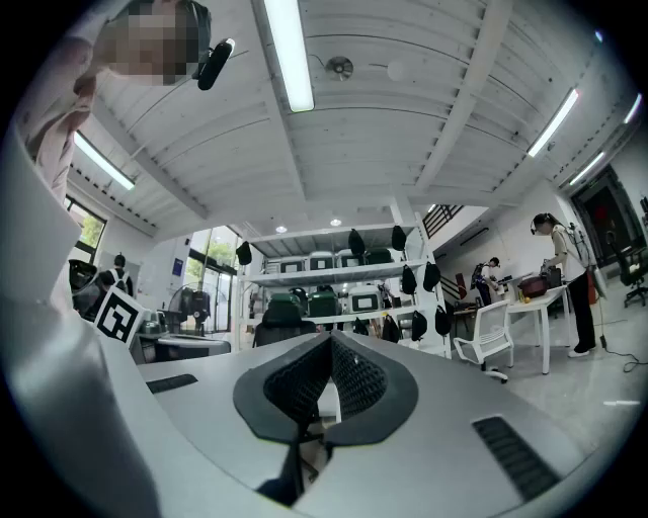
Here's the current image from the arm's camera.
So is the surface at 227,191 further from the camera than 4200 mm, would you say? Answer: No.
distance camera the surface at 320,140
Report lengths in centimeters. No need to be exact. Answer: About 158 cm.
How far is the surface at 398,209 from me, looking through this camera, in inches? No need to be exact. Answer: About 85 in.
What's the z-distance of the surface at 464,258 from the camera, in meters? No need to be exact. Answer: About 4.10 m.
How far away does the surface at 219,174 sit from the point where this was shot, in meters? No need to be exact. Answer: About 1.81 m.
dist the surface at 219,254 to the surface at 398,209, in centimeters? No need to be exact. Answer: About 597 cm.
